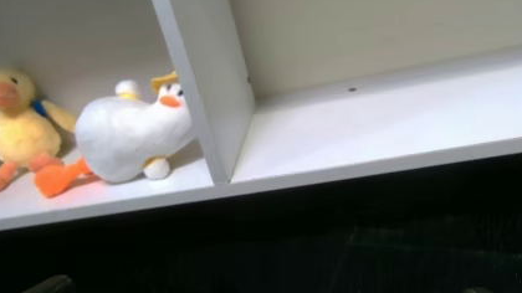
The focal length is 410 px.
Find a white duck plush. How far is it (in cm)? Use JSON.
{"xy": [132, 132], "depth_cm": 34.1}
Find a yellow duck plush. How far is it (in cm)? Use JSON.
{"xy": [27, 140], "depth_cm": 43.2}
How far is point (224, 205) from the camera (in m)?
0.444
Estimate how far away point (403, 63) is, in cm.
47.5
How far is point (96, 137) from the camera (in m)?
0.345
